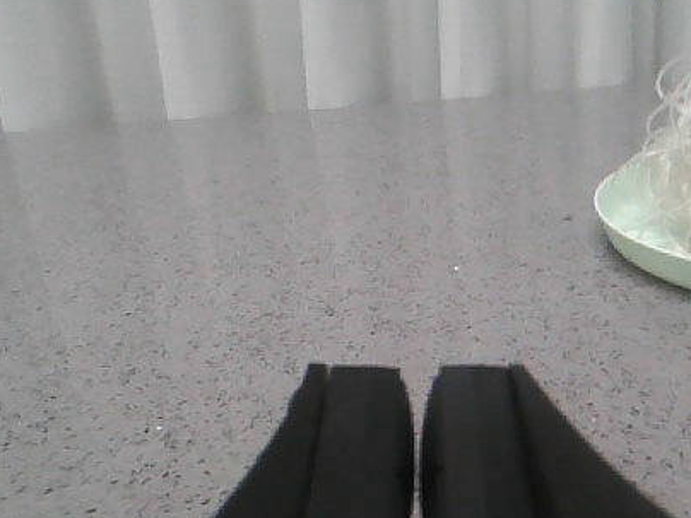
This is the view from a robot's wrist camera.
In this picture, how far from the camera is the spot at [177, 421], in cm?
31.4 centimeters
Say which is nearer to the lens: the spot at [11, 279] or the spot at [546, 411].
The spot at [546, 411]
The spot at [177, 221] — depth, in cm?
52.8 centimeters
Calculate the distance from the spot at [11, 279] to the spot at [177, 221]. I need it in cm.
10.2 centimeters
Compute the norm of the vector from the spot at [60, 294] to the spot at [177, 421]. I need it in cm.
15.4 centimeters
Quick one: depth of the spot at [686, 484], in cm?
24.7 centimeters
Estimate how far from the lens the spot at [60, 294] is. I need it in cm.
43.8 centimeters
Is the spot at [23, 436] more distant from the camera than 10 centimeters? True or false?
True
